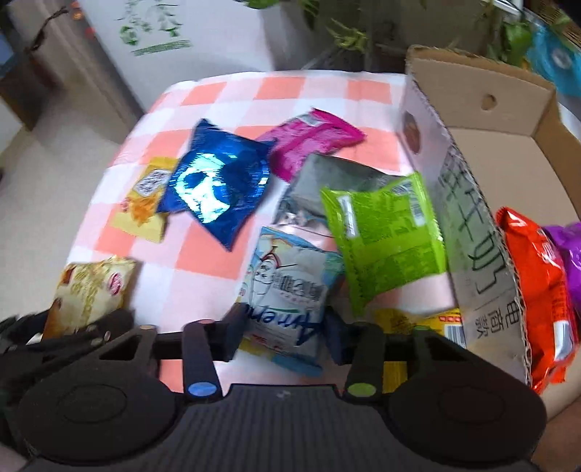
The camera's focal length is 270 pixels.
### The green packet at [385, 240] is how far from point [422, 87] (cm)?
13.6

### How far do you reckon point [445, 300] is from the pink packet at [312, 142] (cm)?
15.8

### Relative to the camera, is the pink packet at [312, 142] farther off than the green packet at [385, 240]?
yes

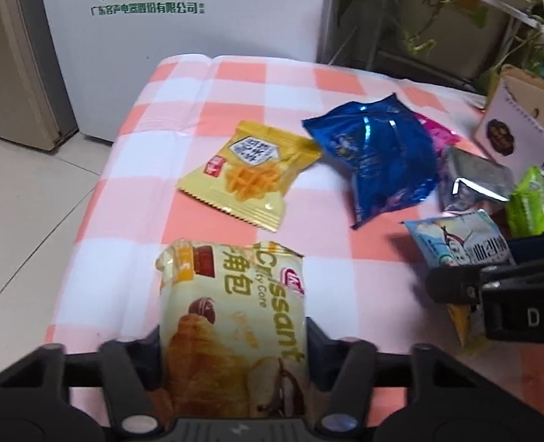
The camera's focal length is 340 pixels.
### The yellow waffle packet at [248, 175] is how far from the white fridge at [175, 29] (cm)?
34.6

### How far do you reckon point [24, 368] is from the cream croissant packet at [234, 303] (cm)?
7.4

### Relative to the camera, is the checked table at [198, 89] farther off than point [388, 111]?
yes

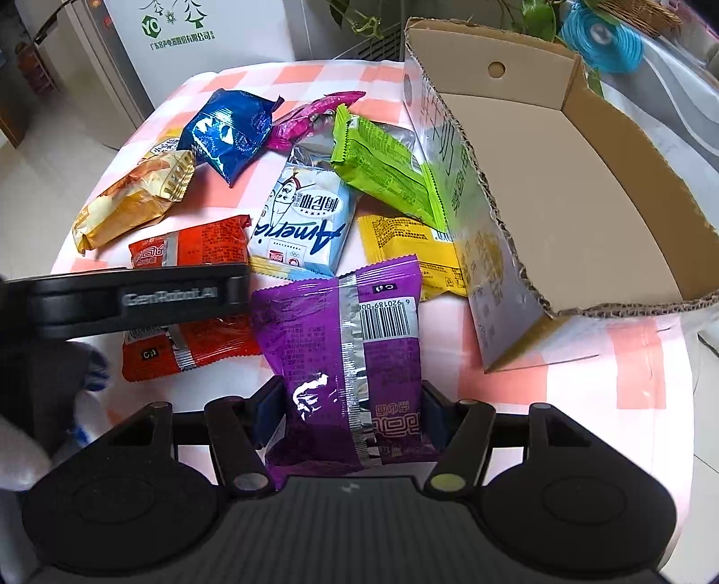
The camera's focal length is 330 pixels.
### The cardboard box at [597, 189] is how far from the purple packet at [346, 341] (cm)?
25.5

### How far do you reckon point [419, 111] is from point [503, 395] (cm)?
20.8

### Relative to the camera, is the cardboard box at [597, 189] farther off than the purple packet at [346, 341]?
yes

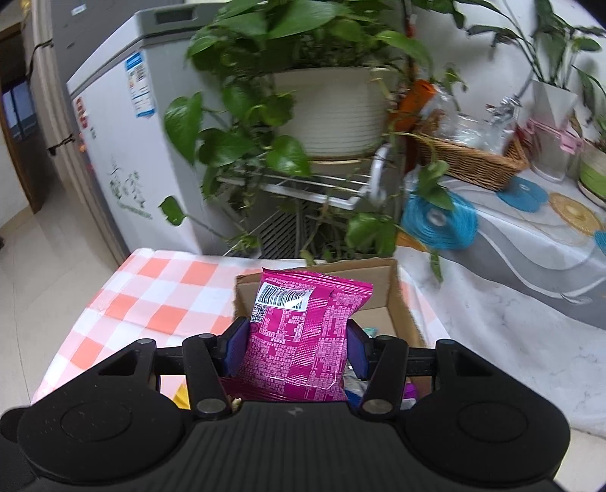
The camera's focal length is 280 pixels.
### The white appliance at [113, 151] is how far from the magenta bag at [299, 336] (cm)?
61.7

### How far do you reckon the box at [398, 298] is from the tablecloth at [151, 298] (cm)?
38.5

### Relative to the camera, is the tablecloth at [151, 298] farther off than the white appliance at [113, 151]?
no

